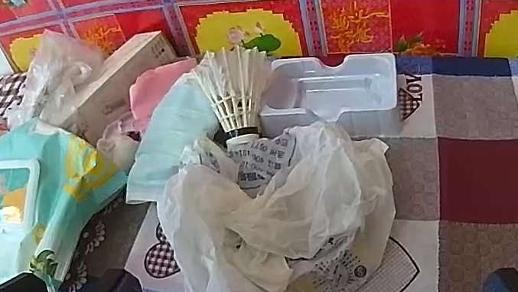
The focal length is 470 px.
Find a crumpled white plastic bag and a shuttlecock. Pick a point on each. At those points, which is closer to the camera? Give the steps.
Crumpled white plastic bag: pixel (286, 221), depth ≈ 29.2 cm
Shuttlecock: pixel (236, 90), depth ≈ 35.8 cm
Compare the depths: 29.2 < 35.8
Closer to the camera: crumpled white plastic bag
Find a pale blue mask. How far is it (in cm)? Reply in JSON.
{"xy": [167, 144], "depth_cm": 35.2}
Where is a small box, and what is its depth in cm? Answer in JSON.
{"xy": [122, 83], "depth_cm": 43.0}
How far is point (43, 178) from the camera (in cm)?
32.3
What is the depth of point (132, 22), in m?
0.477
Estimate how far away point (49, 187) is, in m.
0.322
